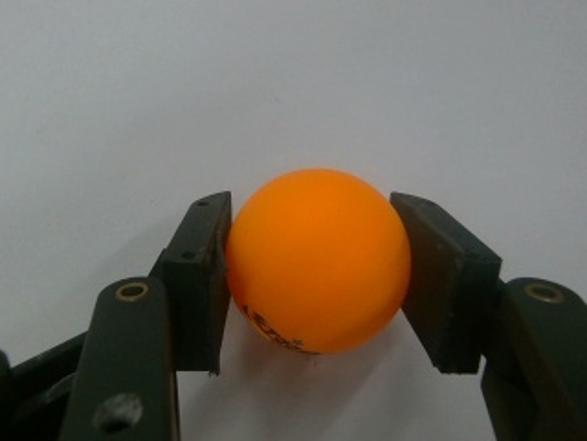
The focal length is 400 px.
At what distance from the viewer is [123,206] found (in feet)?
0.41

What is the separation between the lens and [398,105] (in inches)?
6.03

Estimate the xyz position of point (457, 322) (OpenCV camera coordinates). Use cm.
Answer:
(3.1, 1.9, 7.7)

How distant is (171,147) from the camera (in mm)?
137

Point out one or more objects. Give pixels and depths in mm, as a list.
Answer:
- ball (320, 260): 73 mm

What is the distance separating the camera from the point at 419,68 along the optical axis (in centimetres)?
16.3

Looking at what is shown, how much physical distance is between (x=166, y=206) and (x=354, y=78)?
0.292 feet

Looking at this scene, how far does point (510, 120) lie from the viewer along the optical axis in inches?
6.05

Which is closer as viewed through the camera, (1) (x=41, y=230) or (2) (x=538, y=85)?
(1) (x=41, y=230)

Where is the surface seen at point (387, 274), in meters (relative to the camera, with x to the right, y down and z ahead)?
(0.018, 0.011, 0.079)

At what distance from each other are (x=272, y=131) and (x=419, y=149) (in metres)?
0.05

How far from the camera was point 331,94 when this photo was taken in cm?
15.4

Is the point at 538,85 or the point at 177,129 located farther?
the point at 538,85

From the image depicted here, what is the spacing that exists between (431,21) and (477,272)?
0.14 m

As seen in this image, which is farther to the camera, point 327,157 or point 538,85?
point 538,85

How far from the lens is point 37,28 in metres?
0.16

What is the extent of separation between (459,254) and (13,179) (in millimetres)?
136

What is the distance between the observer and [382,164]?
0.461 ft
